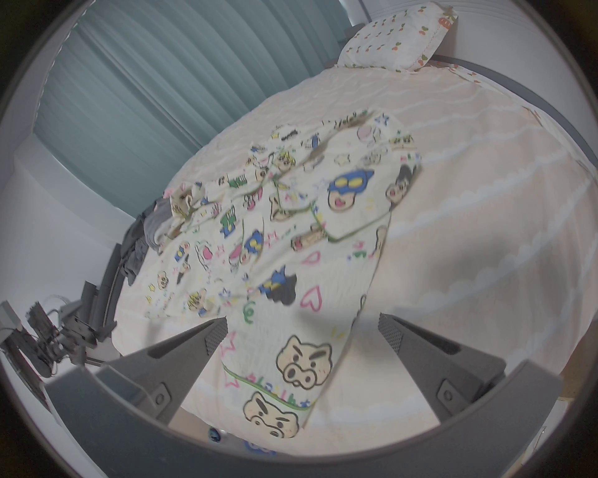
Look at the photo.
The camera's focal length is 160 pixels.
i need the depth for pixel column 202, row 308
Use a full sentence.
Answer: Along the camera's viewing axis, pixel column 202, row 308 is 20 cm out.
What's the as-the-crow-flies distance from pixel column 321, row 315 to pixel column 205, row 152? Use a full sentence.
Answer: Pixel column 205, row 152 lies at a distance from pixel column 321, row 315 of about 114 cm.
From where this photo was taken, how far away is pixel column 321, row 315? Use a full sentence.
Answer: From where the picture was taken, pixel column 321, row 315 is about 13 cm away.
Depth check: which is nearer the camera, pixel column 250, row 345 or pixel column 189, row 247? Use a full sentence.
Answer: In the depth comparison of pixel column 250, row 345 and pixel column 189, row 247, the closer one is pixel column 250, row 345.
What's the extra depth of pixel column 205, row 152 beyond pixel column 258, row 356? Use a full sentence.
Answer: The distance from the camera to pixel column 205, row 152 minus the distance to pixel column 258, row 356 comes out to 73 cm.
